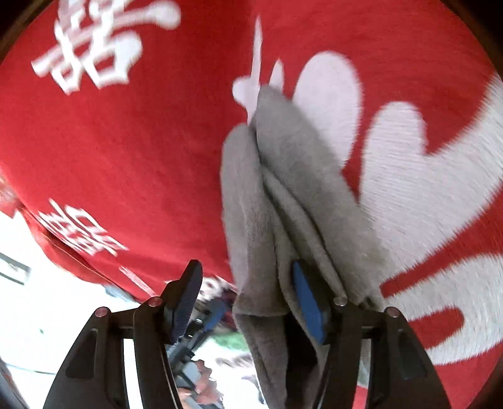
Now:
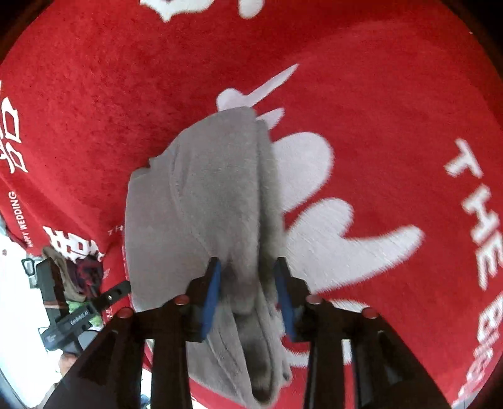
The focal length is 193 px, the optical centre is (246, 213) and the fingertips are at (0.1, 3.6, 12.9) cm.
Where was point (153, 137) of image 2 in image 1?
[210, 163]
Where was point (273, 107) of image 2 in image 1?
[272, 66]
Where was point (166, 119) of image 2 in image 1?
[207, 143]
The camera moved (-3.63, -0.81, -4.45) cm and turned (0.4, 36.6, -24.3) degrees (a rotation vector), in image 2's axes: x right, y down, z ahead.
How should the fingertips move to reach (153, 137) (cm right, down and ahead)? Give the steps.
Same point in image 1: (210, 163)
Lens distortion: too large to triangulate
Depth by eye ≈ 25.2 cm
Right of the camera ≈ -14.1 cm
Down from the camera ≈ -11.4 cm
From the fingertips = (right, down, depth) - fingertips = (-14.1, -11.4, 25.2) - (0.1, 3.6, 12.9) = (-14.2, -15.0, 12.3) cm
Between the fingers? no
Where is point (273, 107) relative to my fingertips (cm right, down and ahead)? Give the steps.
Same point in image 1: (272, 66)
Lens distortion: too large to triangulate
Depth by eye ≈ 16.5 cm
Right of the camera ≈ 2.6 cm
Down from the camera ≈ -10.2 cm
From the fingertips = (right, down, depth) - fingertips = (2.6, -10.2, 16.5) - (0.1, 3.6, 12.9) = (2.5, -13.8, 3.6) cm
Between the fingers? no
